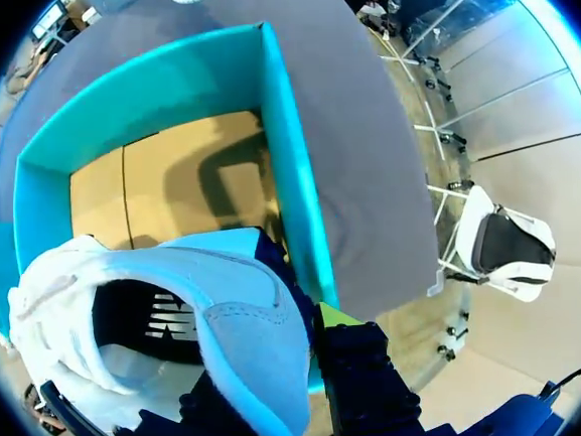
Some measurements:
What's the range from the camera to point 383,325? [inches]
42.8 inches

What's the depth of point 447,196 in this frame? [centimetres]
118.3 centimetres

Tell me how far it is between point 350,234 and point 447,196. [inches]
53.8 inches

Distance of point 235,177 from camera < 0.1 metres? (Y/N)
N

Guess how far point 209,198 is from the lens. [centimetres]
24.7 centimetres

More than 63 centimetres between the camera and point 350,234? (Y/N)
N

